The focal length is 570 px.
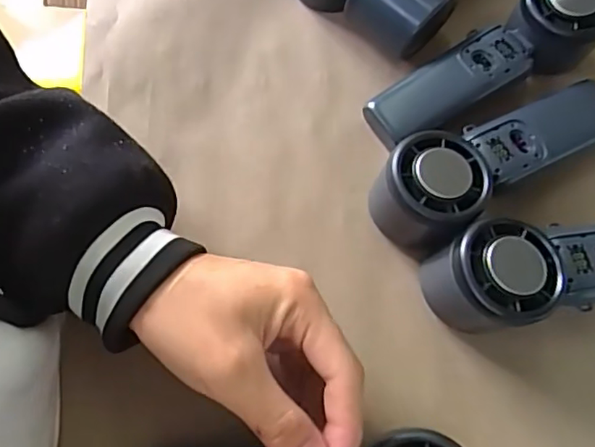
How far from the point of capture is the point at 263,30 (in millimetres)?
408

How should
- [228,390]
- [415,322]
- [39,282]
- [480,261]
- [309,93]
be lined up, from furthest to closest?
[309,93]
[415,322]
[480,261]
[39,282]
[228,390]

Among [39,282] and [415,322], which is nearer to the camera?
[39,282]

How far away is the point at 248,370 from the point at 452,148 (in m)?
0.175

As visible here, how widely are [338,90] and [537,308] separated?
7.21 inches

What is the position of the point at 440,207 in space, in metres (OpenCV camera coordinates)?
(0.075, -0.010, 0.325)

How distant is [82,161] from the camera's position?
0.261m

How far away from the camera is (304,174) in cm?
38.5

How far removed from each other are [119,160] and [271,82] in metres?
0.161

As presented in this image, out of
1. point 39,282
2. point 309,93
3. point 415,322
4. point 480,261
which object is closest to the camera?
point 39,282

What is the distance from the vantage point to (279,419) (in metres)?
0.252

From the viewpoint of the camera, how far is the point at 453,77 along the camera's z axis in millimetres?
379

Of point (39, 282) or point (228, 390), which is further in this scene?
point (39, 282)

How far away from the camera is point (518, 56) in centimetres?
37.6

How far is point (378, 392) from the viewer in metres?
0.355

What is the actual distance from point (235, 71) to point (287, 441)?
0.247 metres

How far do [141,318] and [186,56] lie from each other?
0.218 meters

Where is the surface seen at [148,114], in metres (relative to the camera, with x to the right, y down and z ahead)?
(-0.104, -0.076, 0.384)

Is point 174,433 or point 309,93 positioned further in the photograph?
point 309,93

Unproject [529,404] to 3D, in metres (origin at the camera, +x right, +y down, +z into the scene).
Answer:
(0.126, 0.099, 0.359)

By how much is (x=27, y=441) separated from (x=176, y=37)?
27.6 cm

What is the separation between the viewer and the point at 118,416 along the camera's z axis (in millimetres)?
336

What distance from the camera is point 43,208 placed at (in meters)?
0.252
